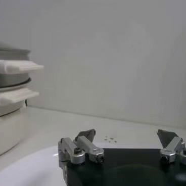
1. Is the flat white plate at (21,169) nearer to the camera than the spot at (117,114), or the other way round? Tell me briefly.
It looks like the flat white plate at (21,169) is nearer.
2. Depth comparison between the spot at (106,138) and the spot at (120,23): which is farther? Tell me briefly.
The spot at (120,23) is further.
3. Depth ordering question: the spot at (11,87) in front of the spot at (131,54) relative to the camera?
yes
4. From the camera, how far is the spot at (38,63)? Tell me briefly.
I'd say 663 mm.
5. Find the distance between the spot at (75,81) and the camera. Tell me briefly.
That's 637 mm.
